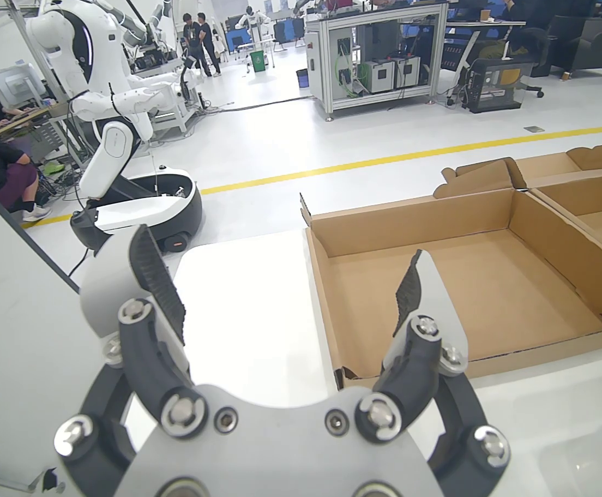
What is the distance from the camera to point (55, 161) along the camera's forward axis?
2762 mm

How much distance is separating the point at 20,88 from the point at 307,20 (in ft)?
10.773

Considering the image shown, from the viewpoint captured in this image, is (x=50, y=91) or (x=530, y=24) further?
(x=50, y=91)

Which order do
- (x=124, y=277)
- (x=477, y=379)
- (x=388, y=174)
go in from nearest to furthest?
(x=124, y=277), (x=477, y=379), (x=388, y=174)

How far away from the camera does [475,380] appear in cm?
27.1

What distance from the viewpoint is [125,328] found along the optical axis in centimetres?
7.4

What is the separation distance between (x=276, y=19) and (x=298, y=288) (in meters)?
6.496

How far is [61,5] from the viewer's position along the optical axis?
2.655 feet

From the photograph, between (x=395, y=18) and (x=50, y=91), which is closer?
(x=395, y=18)

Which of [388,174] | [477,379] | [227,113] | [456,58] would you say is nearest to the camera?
[477,379]

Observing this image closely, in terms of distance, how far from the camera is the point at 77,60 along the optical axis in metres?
0.895

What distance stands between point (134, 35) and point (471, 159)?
3.541 meters

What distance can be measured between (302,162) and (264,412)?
2.283 metres

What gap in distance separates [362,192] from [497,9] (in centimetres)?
272.7

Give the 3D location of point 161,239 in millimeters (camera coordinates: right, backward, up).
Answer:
(-804, -1440, 52)

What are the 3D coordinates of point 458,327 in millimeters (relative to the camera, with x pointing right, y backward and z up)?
(53, -91, -26)

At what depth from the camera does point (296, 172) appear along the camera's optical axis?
2088 mm

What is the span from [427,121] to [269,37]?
4.754 metres

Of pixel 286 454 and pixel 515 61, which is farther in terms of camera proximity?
pixel 515 61

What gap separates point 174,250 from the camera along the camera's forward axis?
1518mm

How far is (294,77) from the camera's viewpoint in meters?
4.388

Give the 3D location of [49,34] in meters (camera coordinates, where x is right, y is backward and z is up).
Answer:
(-0.904, -0.763, 0.774)

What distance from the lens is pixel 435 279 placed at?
10.5 cm
